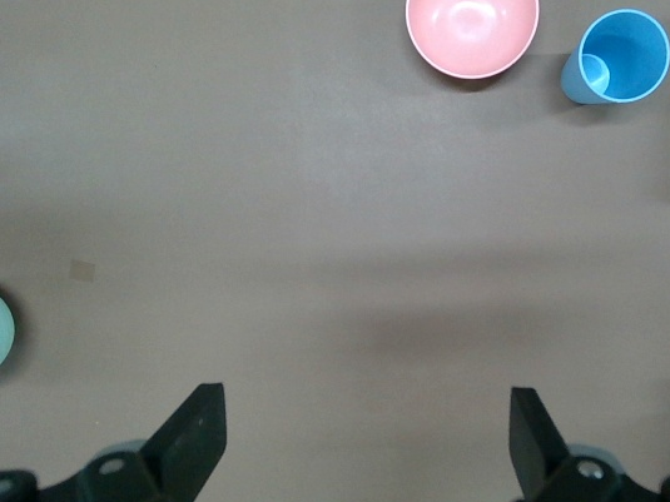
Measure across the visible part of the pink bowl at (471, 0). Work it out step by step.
Actual size ≈ 13.5 cm
Opposite edges: (406, 10), (537, 10)
Apparent size = 537 - 406 = 131 px
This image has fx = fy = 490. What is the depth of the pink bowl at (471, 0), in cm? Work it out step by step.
Distance = focal length * actual size / apparent size = 490 * 13.5 / 131 = 50.5 cm
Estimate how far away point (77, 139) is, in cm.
57.1
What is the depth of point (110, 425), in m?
0.602
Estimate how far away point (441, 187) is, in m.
0.563
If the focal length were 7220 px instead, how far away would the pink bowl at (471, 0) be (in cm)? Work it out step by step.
Distance = focal length * actual size / apparent size = 7220 * 13.5 / 131 = 744.0 cm
